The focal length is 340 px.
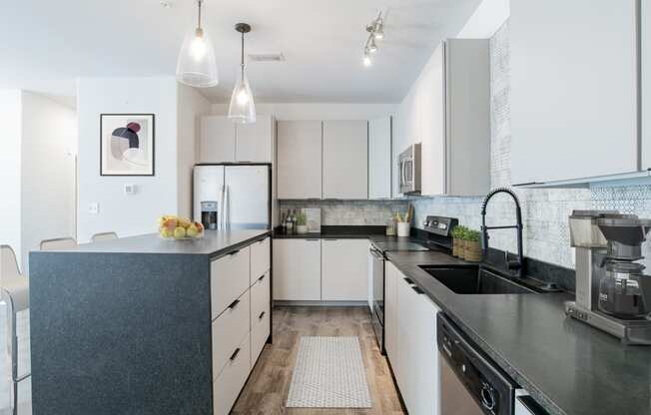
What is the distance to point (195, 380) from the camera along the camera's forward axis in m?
1.60

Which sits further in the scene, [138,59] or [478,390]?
[138,59]

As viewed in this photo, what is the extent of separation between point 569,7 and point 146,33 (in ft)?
9.23

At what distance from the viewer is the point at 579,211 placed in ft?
3.49

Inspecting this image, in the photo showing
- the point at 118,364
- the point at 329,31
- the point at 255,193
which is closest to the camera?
the point at 118,364

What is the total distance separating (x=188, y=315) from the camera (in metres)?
1.61

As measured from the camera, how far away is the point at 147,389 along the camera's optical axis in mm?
1589

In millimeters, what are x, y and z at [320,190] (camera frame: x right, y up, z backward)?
(-69, 220, -4332)

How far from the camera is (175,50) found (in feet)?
9.77

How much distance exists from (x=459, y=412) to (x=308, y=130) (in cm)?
369

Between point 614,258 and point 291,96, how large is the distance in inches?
151

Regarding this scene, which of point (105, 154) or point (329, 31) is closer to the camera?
point (329, 31)

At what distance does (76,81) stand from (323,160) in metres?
2.83

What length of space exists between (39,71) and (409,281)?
4127 millimetres

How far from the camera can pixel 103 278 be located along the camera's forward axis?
5.24ft

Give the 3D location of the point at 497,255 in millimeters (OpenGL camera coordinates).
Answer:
(1029, -289, -2055)

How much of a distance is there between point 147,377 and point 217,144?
2961mm

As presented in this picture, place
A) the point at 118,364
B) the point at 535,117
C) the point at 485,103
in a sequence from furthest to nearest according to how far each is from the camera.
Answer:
the point at 485,103, the point at 118,364, the point at 535,117

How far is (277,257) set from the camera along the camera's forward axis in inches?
162

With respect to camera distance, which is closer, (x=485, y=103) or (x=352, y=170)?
(x=485, y=103)

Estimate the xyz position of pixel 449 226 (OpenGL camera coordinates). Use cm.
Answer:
(106, -17, -294)

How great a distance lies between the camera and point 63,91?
13.4 ft

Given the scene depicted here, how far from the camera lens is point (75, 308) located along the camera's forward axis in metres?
1.60
